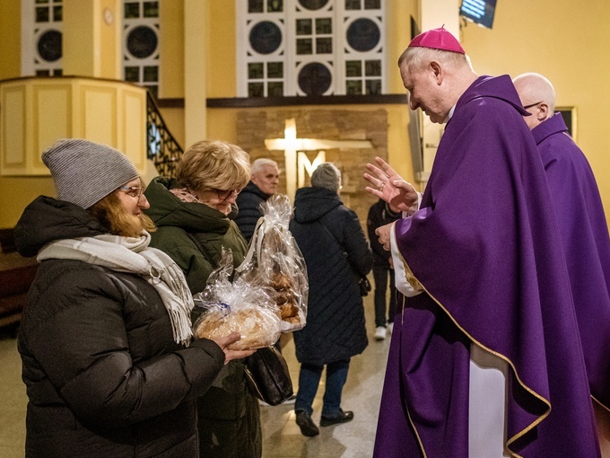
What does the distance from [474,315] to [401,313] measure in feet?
1.11

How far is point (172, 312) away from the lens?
169cm

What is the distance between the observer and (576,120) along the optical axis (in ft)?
36.2

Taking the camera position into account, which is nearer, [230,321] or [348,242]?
[230,321]

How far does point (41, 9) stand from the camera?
12908mm

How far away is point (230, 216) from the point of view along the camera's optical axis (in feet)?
9.05

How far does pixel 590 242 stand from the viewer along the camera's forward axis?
2.49m

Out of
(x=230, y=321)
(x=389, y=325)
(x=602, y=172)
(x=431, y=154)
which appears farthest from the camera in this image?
(x=602, y=172)

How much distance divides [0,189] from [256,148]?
5.32 metres

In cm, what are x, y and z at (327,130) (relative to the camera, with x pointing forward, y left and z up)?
(1163, -43, 185)

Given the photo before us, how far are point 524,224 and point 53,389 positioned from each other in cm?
135

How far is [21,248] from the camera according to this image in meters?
1.56

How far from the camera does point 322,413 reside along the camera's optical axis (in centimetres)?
409

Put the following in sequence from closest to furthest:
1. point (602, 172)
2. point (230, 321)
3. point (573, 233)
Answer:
point (230, 321) < point (573, 233) < point (602, 172)

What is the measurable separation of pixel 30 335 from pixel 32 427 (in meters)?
0.26

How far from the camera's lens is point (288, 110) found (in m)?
11.9

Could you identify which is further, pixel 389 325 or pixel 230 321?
pixel 389 325

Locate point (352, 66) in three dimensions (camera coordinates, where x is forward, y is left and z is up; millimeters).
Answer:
(12404, -969, 3281)

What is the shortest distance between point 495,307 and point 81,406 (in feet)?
3.75

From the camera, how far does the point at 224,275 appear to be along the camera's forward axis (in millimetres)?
2088

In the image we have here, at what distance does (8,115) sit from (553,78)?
926cm

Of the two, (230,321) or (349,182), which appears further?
(349,182)

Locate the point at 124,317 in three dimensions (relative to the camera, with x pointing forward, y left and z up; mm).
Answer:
(1572, 458, -224)
